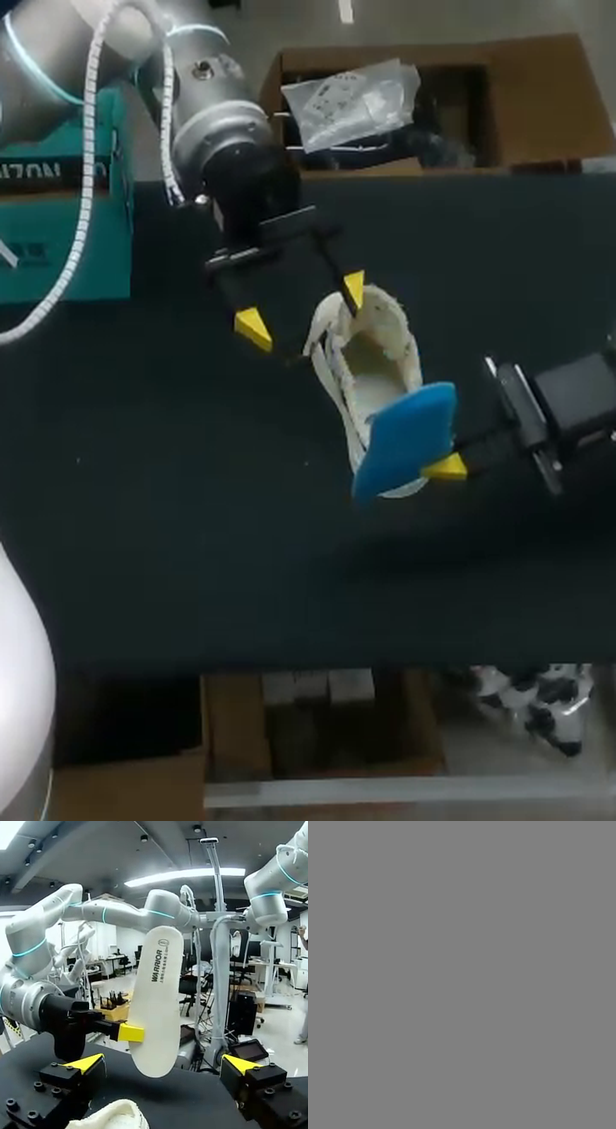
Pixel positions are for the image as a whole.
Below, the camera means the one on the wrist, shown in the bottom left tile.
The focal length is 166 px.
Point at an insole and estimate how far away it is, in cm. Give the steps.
Location: (156, 1012)
Edges: (131, 1001), (177, 1002)
Size in the image = sqrt((177 - 131)^2 + (1002 - 1001)^2) = 46 px
Physical size ≈ 7.3 cm
Depth = focal length * physical size / size in the image = 166 * 7.3 / 46 = 26.3 cm
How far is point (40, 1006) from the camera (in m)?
0.230
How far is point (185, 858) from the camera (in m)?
2.872
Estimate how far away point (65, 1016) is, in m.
0.224
